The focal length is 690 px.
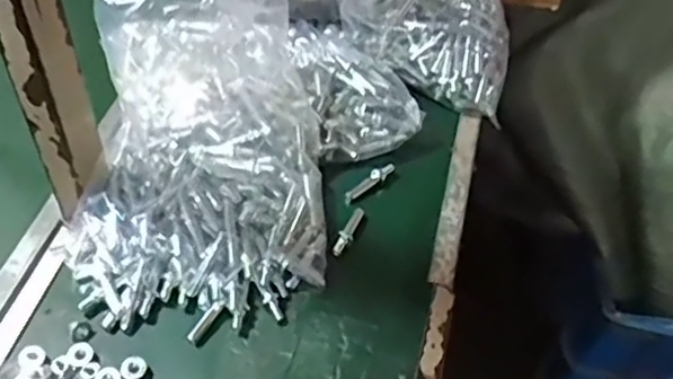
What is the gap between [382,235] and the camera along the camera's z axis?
55.6 cm

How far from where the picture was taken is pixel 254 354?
0.481 metres

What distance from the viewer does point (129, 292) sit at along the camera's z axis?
0.484m

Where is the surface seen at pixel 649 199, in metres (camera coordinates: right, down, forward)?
(0.428, 0.013, 0.947)

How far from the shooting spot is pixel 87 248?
494 millimetres

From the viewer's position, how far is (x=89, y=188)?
496 mm

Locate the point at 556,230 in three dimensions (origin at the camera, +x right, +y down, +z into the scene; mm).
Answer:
(349, 65, 1098)

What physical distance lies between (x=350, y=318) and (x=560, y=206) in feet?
2.127

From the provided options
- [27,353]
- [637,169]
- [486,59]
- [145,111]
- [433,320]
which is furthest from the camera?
[637,169]

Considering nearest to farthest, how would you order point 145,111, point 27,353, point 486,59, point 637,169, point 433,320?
1. point 27,353
2. point 433,320
3. point 145,111
4. point 486,59
5. point 637,169

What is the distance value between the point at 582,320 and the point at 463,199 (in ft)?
1.959

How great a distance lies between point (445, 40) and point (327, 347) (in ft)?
0.987

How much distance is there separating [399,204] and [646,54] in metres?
0.623

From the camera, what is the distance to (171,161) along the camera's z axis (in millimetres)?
526

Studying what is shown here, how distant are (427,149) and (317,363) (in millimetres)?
237

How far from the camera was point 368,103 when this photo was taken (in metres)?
0.591

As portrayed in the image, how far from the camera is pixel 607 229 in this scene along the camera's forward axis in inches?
38.92

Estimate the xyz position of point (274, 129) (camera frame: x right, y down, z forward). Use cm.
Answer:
(-5.1, -4.9, 56.1)

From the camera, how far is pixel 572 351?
1090 mm

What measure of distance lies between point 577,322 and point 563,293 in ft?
0.415

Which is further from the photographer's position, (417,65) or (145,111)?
(417,65)

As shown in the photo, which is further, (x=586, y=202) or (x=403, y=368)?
(x=586, y=202)

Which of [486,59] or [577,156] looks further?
[577,156]
